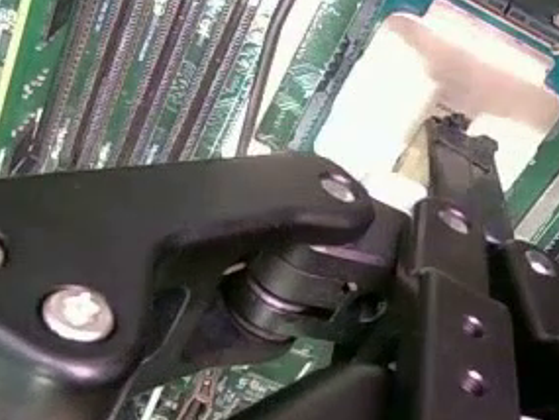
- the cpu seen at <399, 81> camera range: 0.157 m
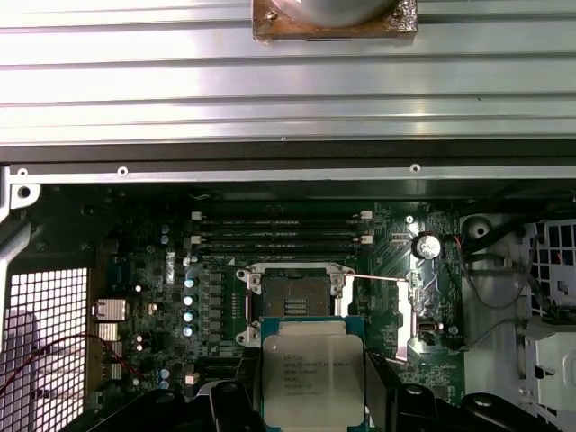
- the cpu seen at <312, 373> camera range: 0.147 m
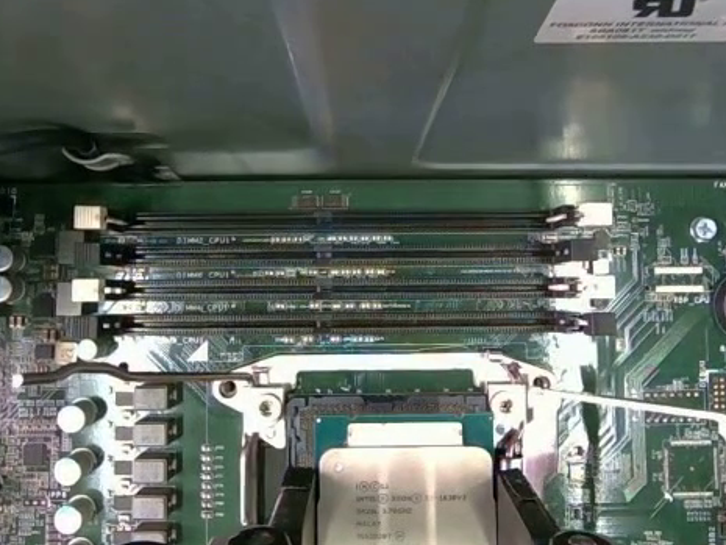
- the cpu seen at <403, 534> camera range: 0.149 m
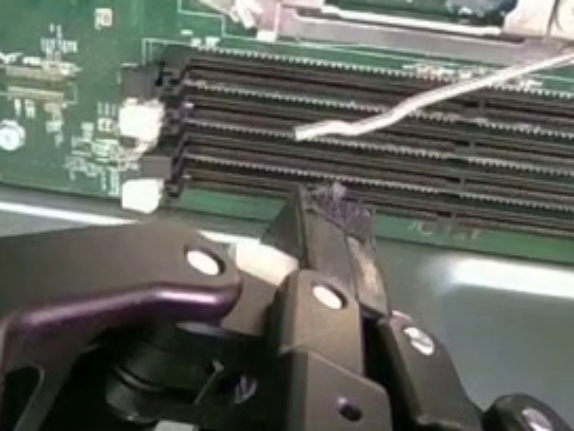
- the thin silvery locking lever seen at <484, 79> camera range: 0.200 m
